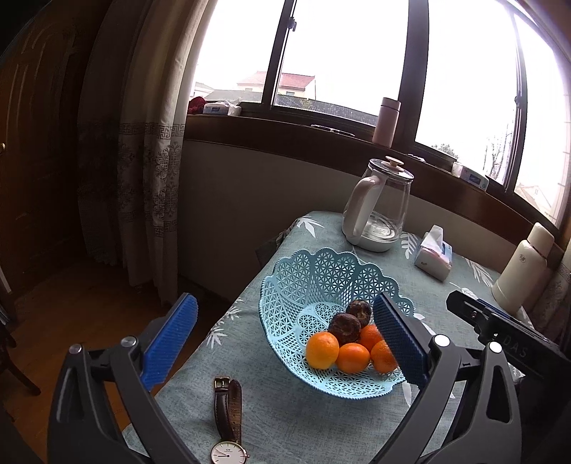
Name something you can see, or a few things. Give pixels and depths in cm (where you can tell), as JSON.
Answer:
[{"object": "cream flask", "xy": [521, 268]}, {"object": "curtain", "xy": [150, 161], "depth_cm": 72.1}, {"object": "glass kettle", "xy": [378, 211]}, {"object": "tissue pack", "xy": [434, 257], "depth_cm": 41.1}, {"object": "light blue lattice basket", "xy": [321, 257], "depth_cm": 31.7}, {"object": "brown-strapped watch", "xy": [228, 410], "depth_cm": 14.3}]

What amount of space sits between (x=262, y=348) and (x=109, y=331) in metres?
1.075

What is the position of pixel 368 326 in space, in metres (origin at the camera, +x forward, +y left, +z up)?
(0.247, -0.108, -0.117)

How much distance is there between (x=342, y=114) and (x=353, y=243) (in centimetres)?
53.5

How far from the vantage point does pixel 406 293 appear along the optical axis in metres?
0.350

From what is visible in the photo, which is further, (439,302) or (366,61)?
(366,61)

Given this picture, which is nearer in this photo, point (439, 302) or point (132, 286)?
point (439, 302)

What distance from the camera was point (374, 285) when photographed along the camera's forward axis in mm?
309

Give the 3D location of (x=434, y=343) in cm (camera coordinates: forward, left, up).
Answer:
(6.1, -5.7, -4.2)

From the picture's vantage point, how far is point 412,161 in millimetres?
566

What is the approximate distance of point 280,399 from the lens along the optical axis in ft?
0.564

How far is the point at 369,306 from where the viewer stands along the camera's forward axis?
0.279 metres

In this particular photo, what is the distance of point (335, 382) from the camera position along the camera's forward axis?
7.53 inches

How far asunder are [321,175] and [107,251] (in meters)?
1.319

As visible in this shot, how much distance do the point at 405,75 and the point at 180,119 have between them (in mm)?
862

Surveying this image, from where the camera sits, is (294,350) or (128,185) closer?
(294,350)

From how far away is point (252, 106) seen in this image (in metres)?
0.769

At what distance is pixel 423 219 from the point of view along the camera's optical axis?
61.6 cm
